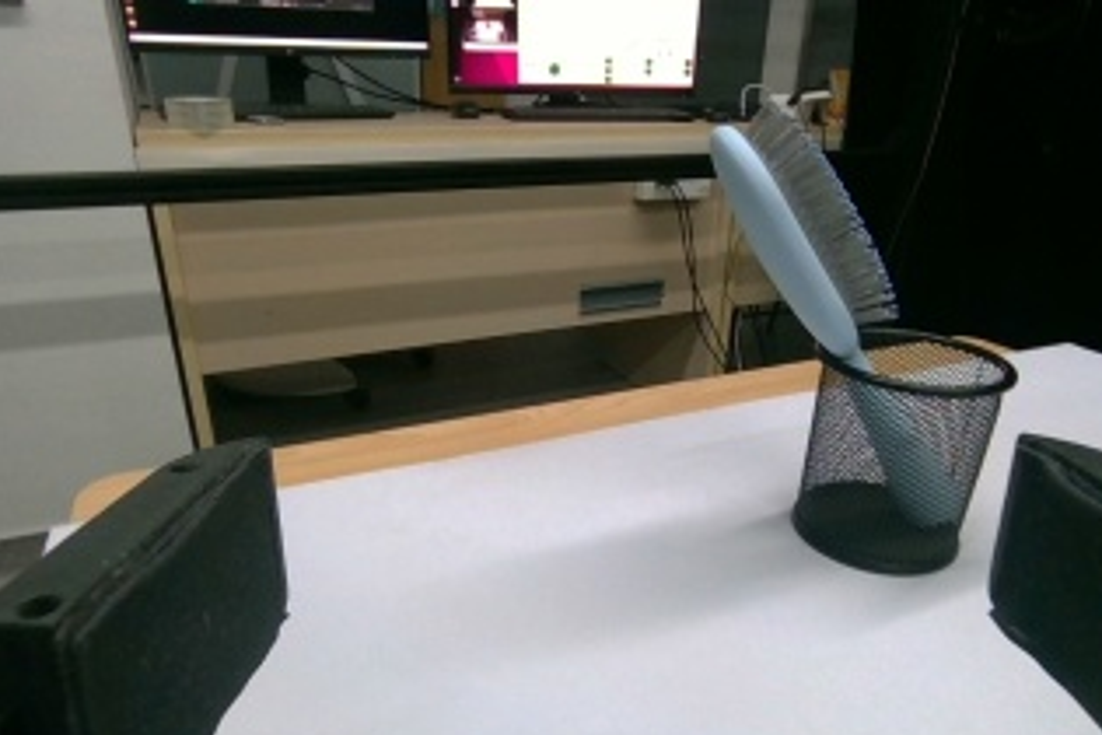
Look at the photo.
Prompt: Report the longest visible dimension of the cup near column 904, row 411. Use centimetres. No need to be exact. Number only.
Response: 12

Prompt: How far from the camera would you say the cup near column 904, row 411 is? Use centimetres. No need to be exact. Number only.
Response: 33

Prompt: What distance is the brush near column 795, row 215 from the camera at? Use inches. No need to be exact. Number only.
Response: 12

